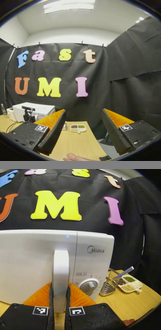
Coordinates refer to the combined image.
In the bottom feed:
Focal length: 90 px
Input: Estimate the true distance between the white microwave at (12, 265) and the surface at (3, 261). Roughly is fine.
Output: 2 centimetres
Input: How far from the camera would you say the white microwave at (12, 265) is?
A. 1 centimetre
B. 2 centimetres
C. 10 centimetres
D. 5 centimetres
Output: C
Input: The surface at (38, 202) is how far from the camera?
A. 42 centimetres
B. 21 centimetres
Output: A
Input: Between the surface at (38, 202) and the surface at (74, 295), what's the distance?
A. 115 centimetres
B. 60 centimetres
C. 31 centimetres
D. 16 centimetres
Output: B
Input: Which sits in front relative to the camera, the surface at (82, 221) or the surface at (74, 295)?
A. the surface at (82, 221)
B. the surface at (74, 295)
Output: B
